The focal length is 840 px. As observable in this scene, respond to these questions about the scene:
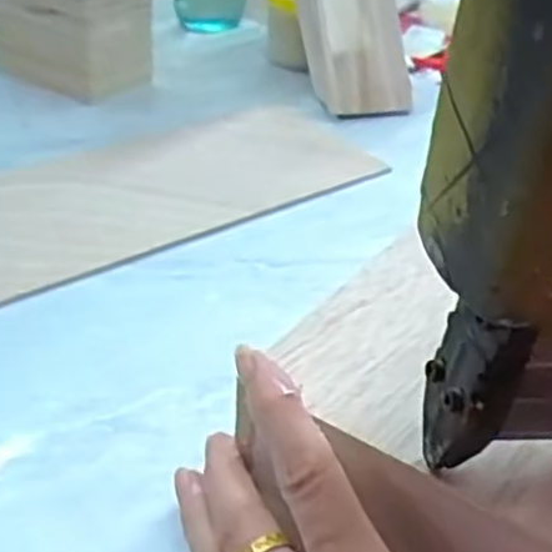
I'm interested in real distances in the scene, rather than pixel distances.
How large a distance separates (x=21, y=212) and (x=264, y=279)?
165 millimetres

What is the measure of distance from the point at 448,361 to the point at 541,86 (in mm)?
102

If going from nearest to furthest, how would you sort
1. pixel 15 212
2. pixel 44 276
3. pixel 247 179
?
pixel 44 276, pixel 15 212, pixel 247 179

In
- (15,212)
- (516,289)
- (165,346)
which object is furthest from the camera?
(15,212)

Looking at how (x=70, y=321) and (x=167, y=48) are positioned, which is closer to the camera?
(x=70, y=321)

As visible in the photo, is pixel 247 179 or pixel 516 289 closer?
pixel 516 289

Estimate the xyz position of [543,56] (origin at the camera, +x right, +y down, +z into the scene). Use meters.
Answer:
(0.056, -0.046, 0.175)

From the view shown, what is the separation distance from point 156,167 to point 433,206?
15.48 inches

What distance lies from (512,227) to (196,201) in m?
0.382

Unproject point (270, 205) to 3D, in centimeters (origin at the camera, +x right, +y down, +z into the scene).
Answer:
(-0.4, -4.7, 55.6)

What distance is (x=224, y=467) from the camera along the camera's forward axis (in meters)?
0.307

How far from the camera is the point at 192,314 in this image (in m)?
0.459

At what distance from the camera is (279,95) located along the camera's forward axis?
0.733m

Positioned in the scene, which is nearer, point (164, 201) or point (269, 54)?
point (164, 201)

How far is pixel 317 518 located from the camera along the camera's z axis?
0.250 metres

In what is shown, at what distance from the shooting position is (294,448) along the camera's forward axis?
259 millimetres

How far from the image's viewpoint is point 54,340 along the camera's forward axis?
16.74 inches

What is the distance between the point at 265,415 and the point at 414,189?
1.172 ft

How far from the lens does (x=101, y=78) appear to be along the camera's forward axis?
69.2 centimetres

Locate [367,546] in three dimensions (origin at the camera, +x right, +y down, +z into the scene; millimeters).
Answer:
(26, 77, 245)

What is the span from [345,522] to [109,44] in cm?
53.5

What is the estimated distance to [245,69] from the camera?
77.6cm

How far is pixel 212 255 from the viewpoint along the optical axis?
0.510m
